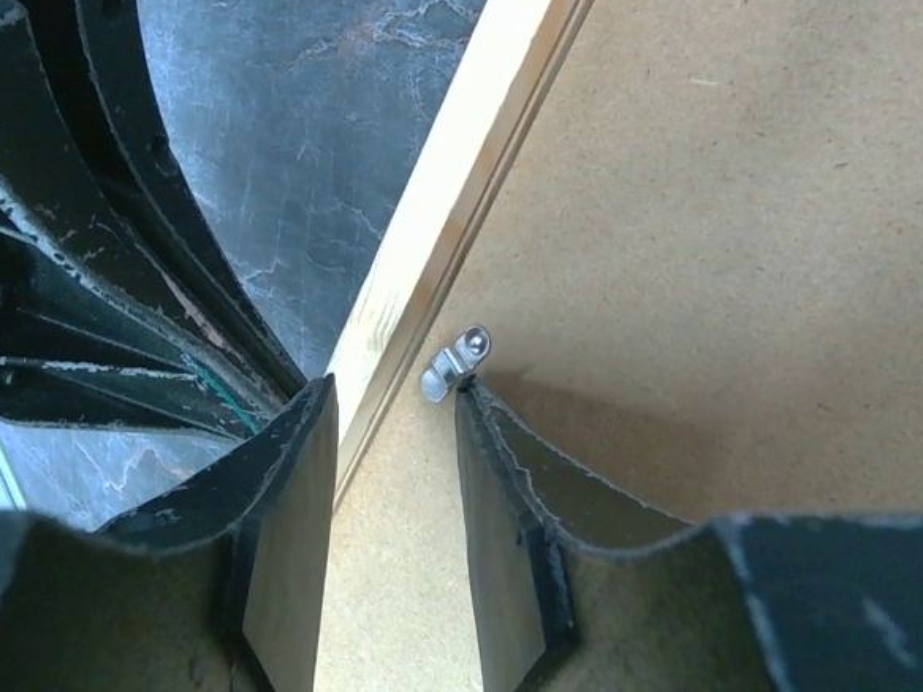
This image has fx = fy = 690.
### Is the small metal clip less than 4.1 cm from where the fingers end? (yes/no)
Yes

